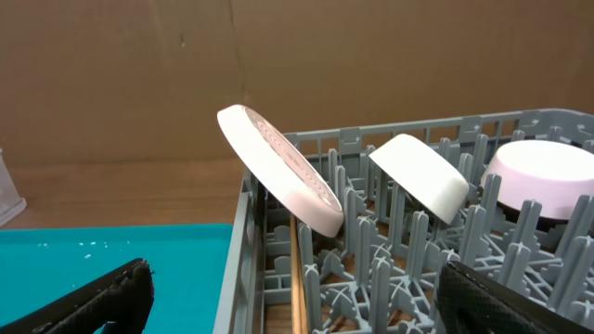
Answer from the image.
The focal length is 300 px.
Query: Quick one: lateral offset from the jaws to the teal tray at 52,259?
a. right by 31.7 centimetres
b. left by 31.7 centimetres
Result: b
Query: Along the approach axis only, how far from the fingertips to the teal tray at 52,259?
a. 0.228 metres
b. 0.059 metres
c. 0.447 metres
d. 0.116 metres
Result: a
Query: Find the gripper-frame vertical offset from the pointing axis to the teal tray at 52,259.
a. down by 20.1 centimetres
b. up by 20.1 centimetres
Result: a
